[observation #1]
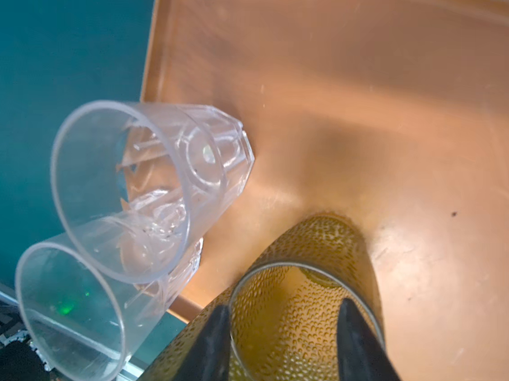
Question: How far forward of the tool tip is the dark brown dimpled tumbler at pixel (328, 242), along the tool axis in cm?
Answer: To be level with the dark brown dimpled tumbler at pixel (328, 242), the gripper must still advance 5.7 cm.

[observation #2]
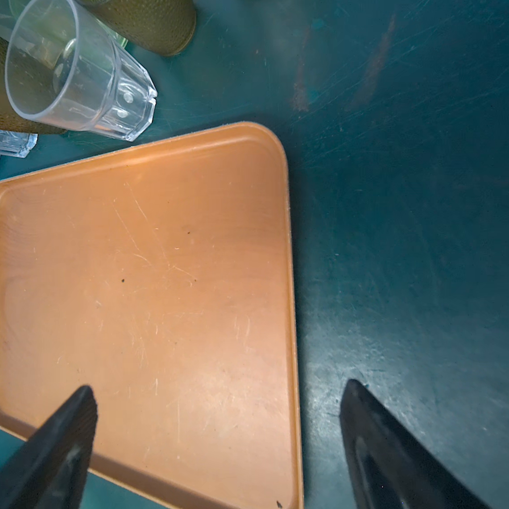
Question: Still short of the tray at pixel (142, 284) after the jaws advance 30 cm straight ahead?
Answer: No

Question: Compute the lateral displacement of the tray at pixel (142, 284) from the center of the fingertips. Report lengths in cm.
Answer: Laterally, the tray at pixel (142, 284) lies away from the gripper tips by 5.7 cm left.

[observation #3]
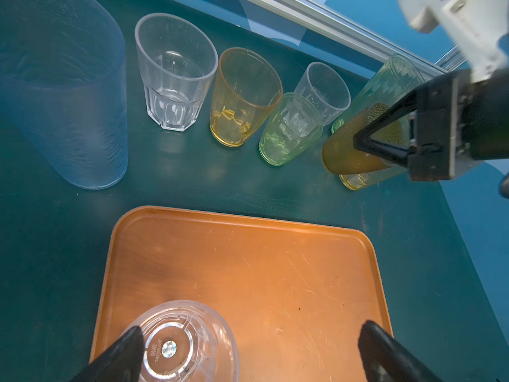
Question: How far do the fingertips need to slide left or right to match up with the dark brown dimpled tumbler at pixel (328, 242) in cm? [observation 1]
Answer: Measured left/right from the fingertips, the dark brown dimpled tumbler at pixel (328, 242) sits 2.9 cm right.

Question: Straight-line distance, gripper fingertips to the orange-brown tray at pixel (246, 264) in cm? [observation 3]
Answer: Distance from the claw tips to the orange-brown tray at pixel (246, 264) is estimated at 17.4 cm.

